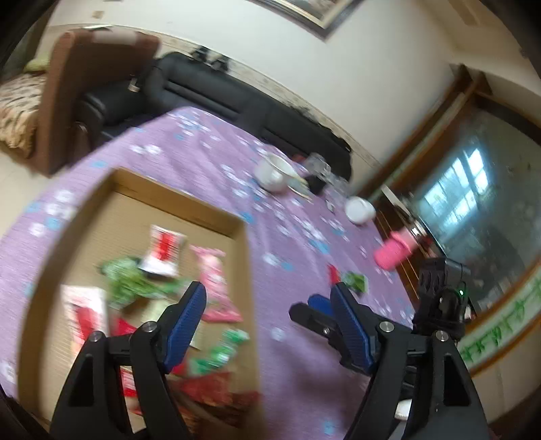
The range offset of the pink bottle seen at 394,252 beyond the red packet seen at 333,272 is 150 mm.
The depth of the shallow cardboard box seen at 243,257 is 257 mm.
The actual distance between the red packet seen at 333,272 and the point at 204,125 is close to 516 mm.
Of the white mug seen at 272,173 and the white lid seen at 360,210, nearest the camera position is the white mug.
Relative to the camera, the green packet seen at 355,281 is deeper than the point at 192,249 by 151 mm.
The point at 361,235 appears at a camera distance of 652 mm.
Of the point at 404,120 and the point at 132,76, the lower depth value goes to the point at 132,76.
